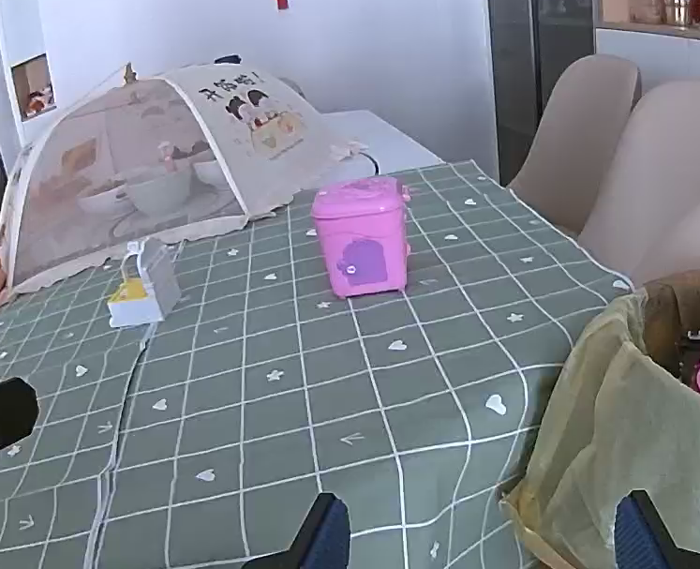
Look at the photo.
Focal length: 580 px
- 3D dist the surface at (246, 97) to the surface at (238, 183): 0.20 metres
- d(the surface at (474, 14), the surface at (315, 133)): 1.57 metres
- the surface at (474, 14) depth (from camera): 2.21 metres
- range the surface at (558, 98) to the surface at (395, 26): 1.08 metres
